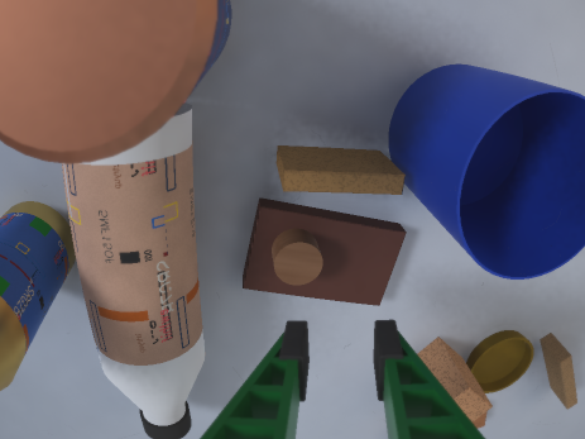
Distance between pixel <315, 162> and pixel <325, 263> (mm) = 63
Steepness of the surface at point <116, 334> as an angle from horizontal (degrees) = 17
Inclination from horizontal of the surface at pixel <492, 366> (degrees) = 0
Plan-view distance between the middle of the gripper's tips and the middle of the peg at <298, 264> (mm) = 9
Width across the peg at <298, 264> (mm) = 24
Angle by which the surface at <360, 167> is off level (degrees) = 89
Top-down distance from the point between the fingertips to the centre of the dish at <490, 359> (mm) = 176
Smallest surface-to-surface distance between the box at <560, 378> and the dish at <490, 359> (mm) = 11
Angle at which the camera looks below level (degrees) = 65
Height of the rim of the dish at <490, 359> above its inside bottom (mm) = 8
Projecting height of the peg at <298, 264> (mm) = 15
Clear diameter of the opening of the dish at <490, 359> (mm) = 50
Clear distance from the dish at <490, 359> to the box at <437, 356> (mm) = 4
